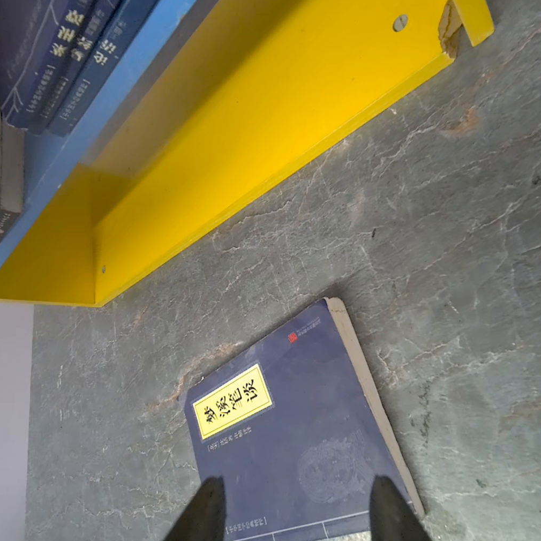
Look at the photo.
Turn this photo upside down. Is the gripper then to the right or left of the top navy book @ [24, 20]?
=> left
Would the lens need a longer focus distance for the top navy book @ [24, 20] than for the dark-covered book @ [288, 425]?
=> no
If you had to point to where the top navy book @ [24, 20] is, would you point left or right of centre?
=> left
